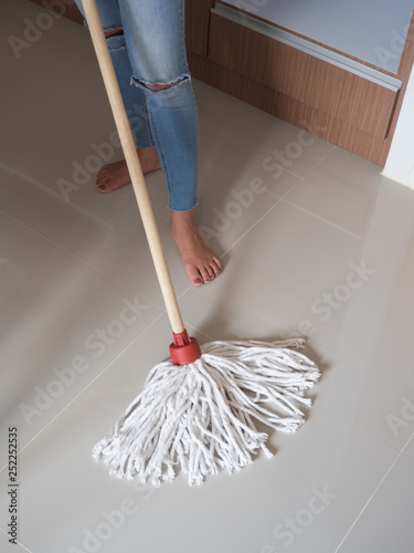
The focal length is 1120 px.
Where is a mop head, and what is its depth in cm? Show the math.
Pixel: (209, 411)
Endpoints: (105, 462), (312, 363)
Size in pixels = sqrt((312 - 105)^2 + (462 - 363)^2) = 229 px
Actual size ≈ 51.3 cm
Depth = focal length * actual size / size in pixels = 1120 * 51.3 / 229 = 250.9 cm
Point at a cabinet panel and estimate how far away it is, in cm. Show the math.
Pixel: (301, 75)
Endpoints: (211, 33), (390, 115)
Size in pixels = sqrt((390 - 211)^2 + (115 - 33)^2) = 197 px
Actual size ≈ 53.8 cm
Depth = focal length * actual size / size in pixels = 1120 * 53.8 / 197 = 305.9 cm
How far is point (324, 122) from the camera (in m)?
3.146
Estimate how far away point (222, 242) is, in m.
2.881
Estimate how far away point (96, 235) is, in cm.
288.9
